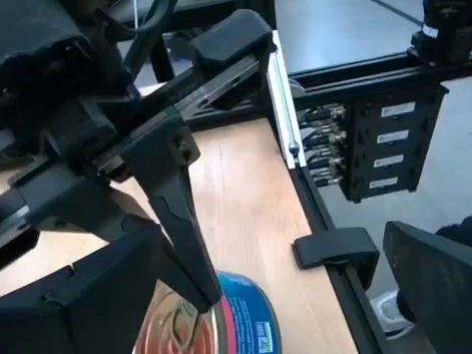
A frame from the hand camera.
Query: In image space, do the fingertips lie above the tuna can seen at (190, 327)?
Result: yes
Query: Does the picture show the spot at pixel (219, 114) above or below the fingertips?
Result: above
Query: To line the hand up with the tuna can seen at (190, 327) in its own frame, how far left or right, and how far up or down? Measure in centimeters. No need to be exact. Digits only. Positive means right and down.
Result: [-4, 9]
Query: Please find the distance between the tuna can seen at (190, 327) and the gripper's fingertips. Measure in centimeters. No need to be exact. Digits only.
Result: 11
